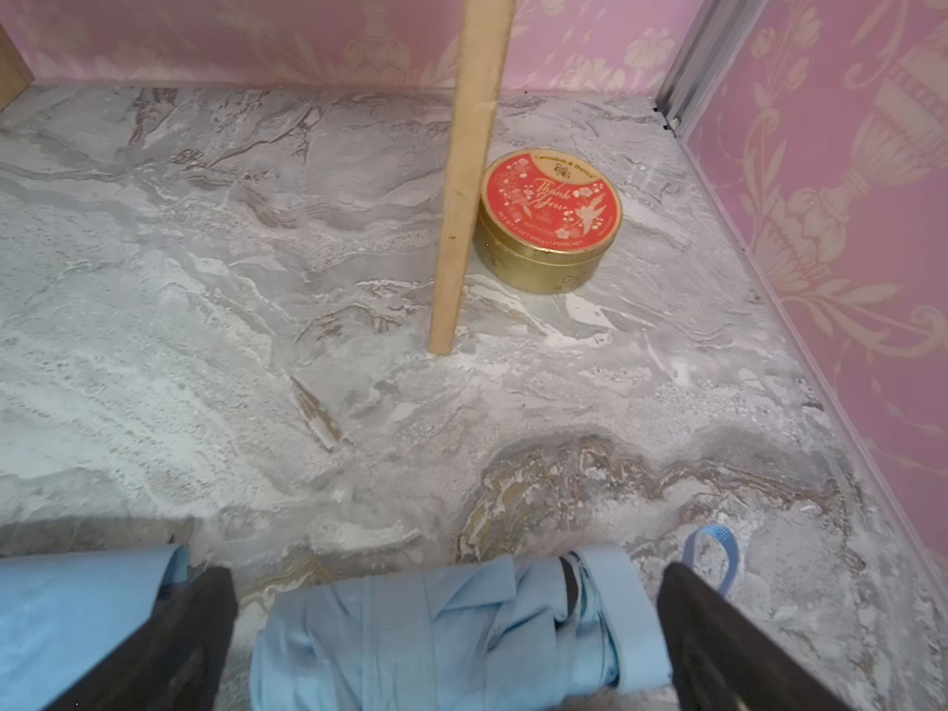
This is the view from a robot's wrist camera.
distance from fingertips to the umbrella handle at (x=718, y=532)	19 cm.
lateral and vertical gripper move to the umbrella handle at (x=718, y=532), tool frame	Right: 14 cm, down: 9 cm.
